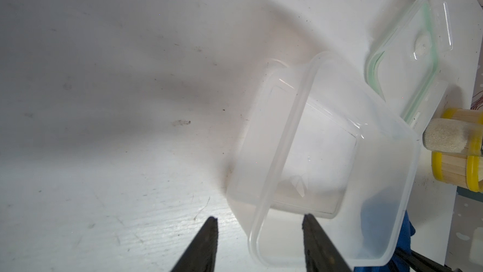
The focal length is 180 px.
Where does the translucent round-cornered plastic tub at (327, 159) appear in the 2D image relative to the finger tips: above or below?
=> Above
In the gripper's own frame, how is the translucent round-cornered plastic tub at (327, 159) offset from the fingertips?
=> Right by 87 mm, down by 55 mm and forward by 120 mm
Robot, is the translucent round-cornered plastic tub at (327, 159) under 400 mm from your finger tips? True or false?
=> True
